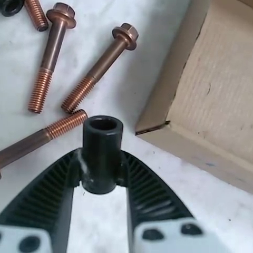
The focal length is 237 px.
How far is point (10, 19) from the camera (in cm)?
18.2
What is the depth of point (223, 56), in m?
0.219
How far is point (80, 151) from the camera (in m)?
0.131
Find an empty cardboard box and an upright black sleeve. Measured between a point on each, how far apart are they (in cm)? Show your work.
Empty cardboard box: pixel (224, 95), depth ≈ 21.4 cm
Upright black sleeve: pixel (102, 137), depth ≈ 11.6 cm
Offset in the image plane ≈ 11.0 cm
Depth offset = 21.4 - 11.6 = 9.8 cm
Total distance = √(offset in the image plane² + depth offset²) = √(11.0² + 9.8²) = 14.7 cm
